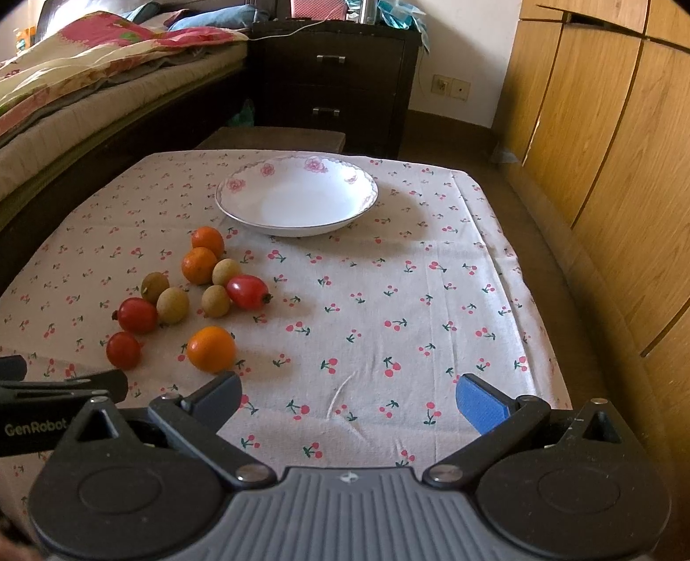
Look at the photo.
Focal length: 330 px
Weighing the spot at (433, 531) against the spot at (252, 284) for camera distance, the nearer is the spot at (433, 531).
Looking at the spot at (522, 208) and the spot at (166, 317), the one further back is the spot at (522, 208).
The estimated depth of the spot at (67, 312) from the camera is 0.236 metres.
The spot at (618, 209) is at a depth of 0.542 metres.
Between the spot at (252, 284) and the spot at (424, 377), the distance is 0.153 metres.
